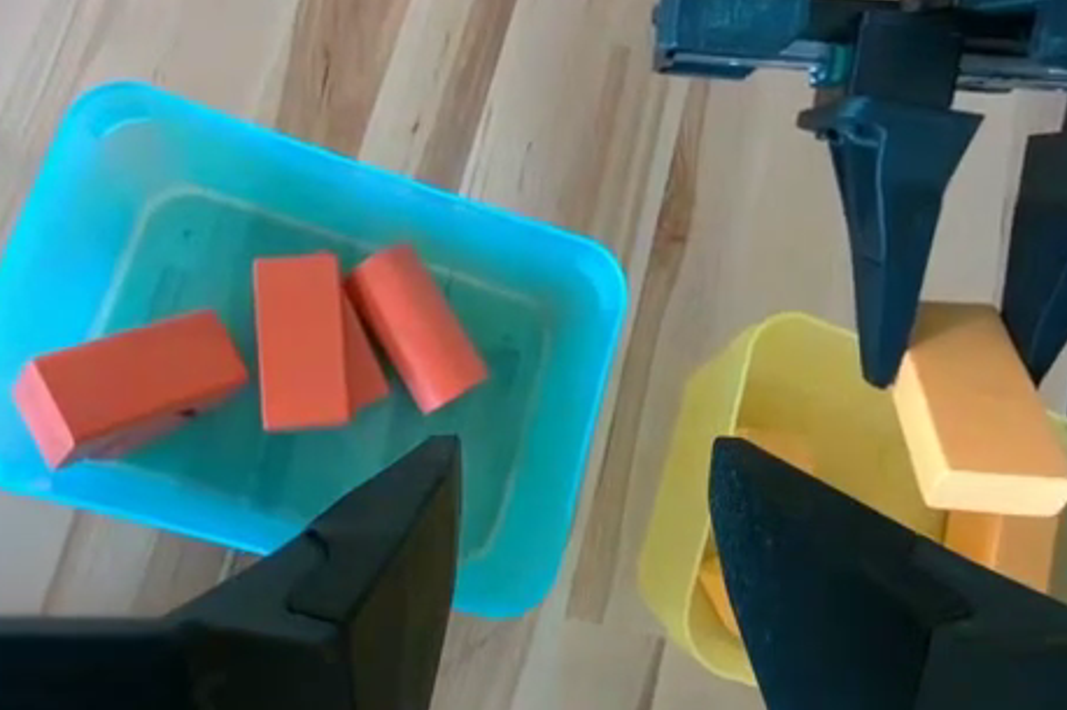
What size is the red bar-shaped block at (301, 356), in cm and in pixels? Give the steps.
Physical size: about 6.2 cm
Endpoints: (293, 256), (308, 428)
Apparent size = sqrt((308 - 293)^2 + (428 - 256)^2) = 173 px
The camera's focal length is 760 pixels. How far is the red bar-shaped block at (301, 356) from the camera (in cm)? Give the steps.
Depth = focal length * physical size / apparent size = 760 * 6.2 / 173 = 27.2 cm
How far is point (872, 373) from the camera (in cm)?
20.0
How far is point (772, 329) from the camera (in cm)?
28.4
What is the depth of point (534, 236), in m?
0.263
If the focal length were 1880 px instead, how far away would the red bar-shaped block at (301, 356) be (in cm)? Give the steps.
Depth = focal length * physical size / apparent size = 1880 * 6.2 / 173 = 67.4 cm
